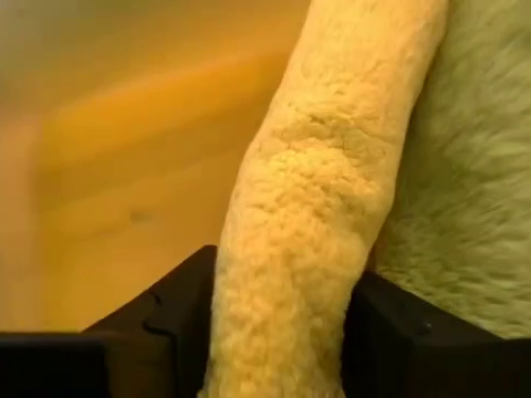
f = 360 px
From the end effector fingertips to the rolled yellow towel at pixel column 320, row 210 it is 0.04 m.
